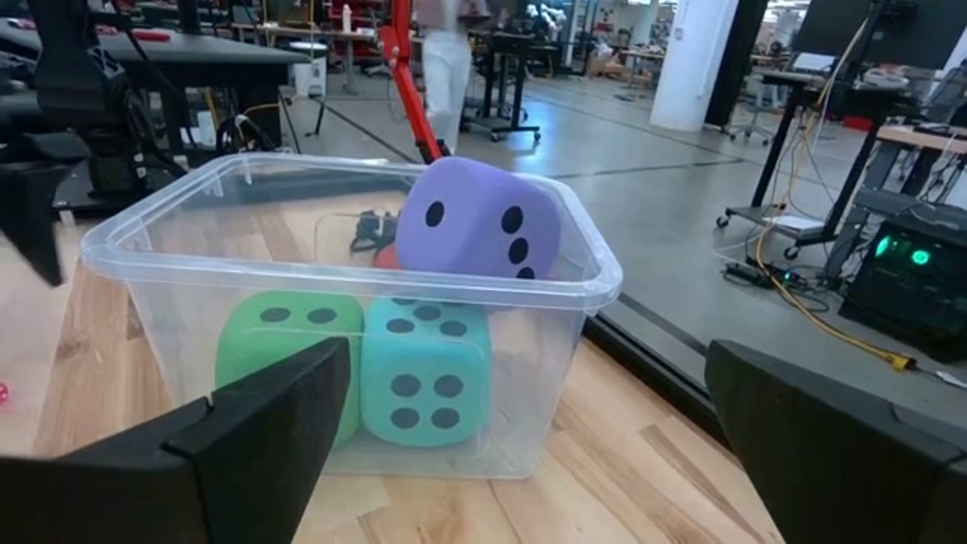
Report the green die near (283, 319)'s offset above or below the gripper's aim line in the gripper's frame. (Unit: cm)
4.6cm down
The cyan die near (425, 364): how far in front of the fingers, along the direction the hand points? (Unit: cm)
12.3cm
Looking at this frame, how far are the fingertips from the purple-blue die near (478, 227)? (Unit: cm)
18.0cm
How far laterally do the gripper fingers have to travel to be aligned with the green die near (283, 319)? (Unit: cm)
10.6cm to the left
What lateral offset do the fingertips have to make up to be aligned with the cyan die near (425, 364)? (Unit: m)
0.041m to the left
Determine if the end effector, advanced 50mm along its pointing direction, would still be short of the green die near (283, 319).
yes
